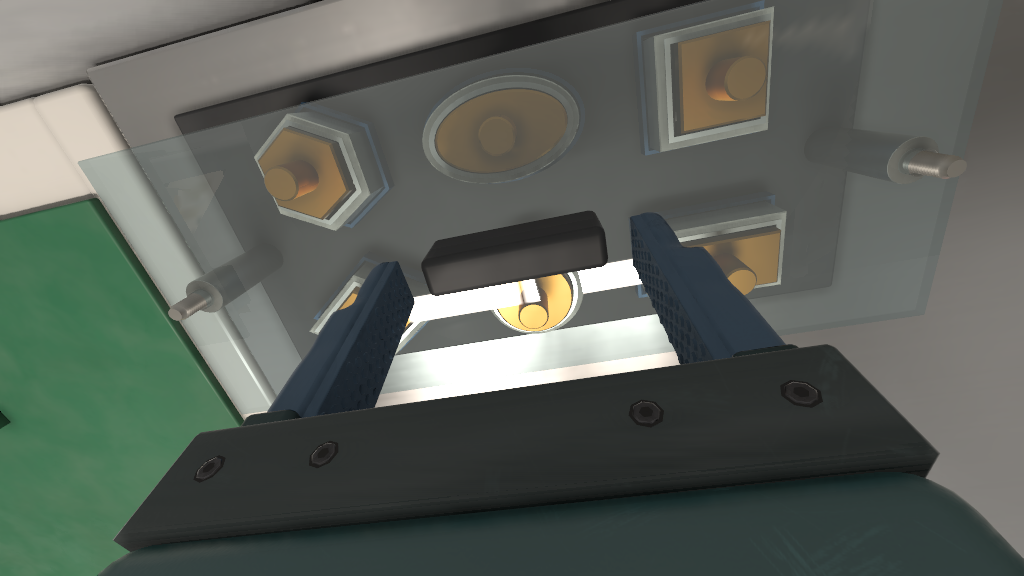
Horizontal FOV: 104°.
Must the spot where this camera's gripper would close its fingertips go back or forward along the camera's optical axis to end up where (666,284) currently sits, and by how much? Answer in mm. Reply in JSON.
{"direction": "back", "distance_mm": 47}

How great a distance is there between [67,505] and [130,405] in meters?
0.18

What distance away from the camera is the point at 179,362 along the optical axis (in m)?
0.32

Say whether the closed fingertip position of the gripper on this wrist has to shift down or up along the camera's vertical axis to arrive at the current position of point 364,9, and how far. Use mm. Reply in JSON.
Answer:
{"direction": "up", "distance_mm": 128}

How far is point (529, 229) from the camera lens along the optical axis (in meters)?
0.16

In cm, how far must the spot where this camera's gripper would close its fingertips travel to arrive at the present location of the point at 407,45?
13.7

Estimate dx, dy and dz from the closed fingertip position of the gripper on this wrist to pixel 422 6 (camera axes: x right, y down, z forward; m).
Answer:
(-0.045, -0.128, 0.045)

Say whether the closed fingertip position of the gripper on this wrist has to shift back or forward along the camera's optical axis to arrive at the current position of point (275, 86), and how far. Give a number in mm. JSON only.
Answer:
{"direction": "forward", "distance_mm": 64}

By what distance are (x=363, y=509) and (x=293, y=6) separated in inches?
9.76

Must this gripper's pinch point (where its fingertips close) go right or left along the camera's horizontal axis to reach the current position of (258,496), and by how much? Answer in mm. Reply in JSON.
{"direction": "left", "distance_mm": 39}

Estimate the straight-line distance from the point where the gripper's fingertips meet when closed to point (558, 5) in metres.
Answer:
0.14

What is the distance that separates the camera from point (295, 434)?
0.07m

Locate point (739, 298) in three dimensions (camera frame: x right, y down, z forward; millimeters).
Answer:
(52, 2, 92)

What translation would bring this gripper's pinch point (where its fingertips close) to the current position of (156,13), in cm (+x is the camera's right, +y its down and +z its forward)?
(-15.6, -10.9, 2.2)

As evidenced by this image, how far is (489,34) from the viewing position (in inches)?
7.52

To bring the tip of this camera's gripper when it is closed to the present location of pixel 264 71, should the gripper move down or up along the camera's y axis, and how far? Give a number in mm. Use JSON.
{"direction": "up", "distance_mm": 105}

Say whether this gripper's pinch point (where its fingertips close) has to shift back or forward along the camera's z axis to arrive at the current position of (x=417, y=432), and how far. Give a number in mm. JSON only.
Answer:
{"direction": "back", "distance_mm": 89}

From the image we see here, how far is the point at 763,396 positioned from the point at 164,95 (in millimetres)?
305

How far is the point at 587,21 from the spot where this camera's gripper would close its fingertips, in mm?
124

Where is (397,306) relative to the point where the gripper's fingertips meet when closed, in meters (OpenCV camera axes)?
(-0.042, 0.017, -0.009)
